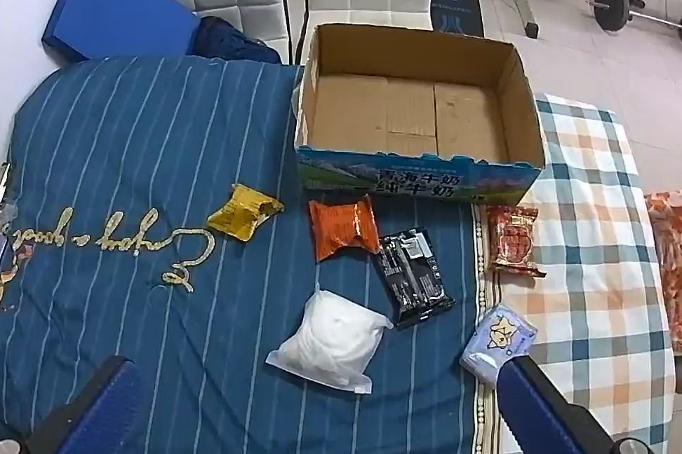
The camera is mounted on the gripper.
<question>To reach the blue cloth seen at (130, 136), which vertical direction in the picture must the black snack packet travel?</question>
<answer>up</answer>
<question>Using the gold wrapper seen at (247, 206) as the anchor, say whether the cardboard box seen at (399, 111) is right or left of it in the image.</question>
<answer>right</answer>
<question>Which direction, right or left, would a robot push the gold wrapper to get it to the blue cloth seen at (130, 136)?</question>
<answer>left</answer>
